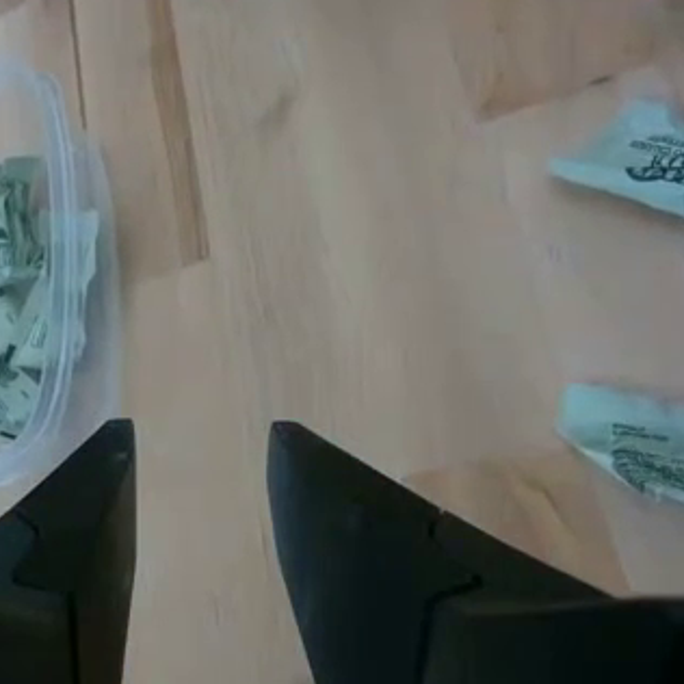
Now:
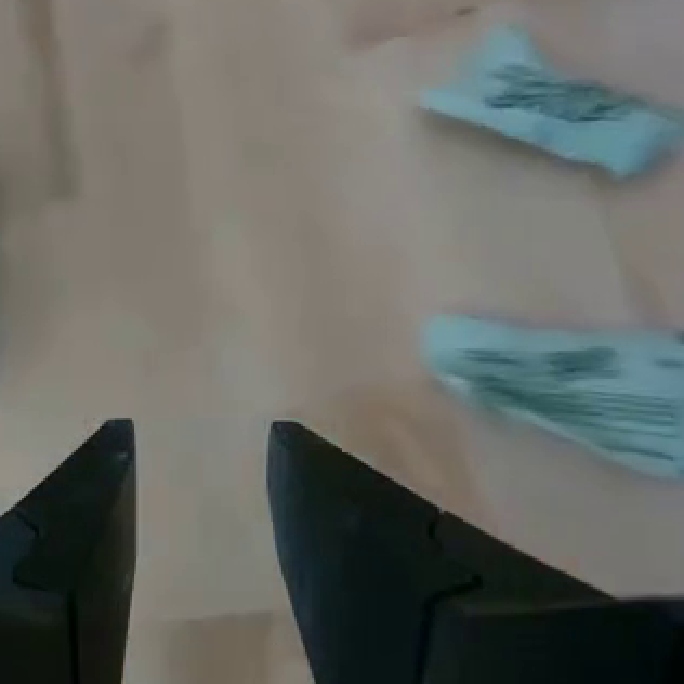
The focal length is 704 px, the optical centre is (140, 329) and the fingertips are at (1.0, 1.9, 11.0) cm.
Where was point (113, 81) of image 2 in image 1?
[242, 150]
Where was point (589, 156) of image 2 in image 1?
out of view
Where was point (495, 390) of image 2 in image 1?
[642, 466]
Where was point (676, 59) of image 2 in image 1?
out of view
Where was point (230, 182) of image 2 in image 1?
[361, 252]
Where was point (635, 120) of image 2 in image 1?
out of view
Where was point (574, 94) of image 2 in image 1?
out of view
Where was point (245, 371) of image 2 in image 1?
[377, 437]
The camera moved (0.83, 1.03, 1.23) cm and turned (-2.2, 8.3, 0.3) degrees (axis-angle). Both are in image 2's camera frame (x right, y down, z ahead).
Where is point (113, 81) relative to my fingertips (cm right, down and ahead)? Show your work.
Match in image 1: (242, 150)
Lens distortion: small
Corrected for the turn = (242, 150) rotated by (2.2, -8.3, -0.3) degrees = (139, 123)
Shift in y = 123 − 81 = 42 px
Pixels from centre = 123 − 329 = -206 px
Depth = (focal length × move down − pixels from centre × move ahead) ÷ shift = (704 × 1.03 − (-206) × 1.23) ÷ 42 = (725.12 − (-253.38)) ÷ 42 = 978.5 ÷ 42 = 23.3 cm
Right of the camera = (x − centre x) × depth ÷ focal length = (113 − 140) × 23.3 ÷ 704 = -0.9 cm
Down from the camera = (y − centre y) × depth ÷ focal length = (81 − 329) × 23.3 ÷ 704 = -8.2 cm
Offset = (right, down, depth) − fingertips = (-0.9, -8.2, 23.3) − (1.0, 1.9, 11.0) = (-1.9, -10.1, 12.3) cm
Between the fingers? no
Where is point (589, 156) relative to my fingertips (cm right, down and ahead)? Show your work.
Match in image 1: out of view, so can't triangulate
Estimated depth ≈ 15.9 cm
Right of the camera ≈ 10.3 cm
Down from the camera ≈ -3.9 cm
Offset = (right, down, depth) − fingertips = (10.3, -3.9, 15.9) − (1.0, 1.9, 11.0) = (9.3, -5.8, 4.9) cm
Between the fingers? no
